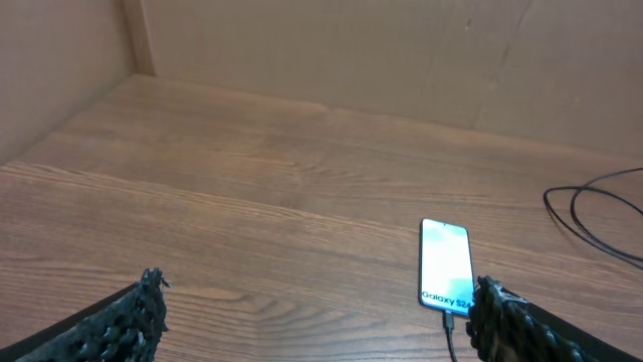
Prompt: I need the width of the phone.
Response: 7.8 cm

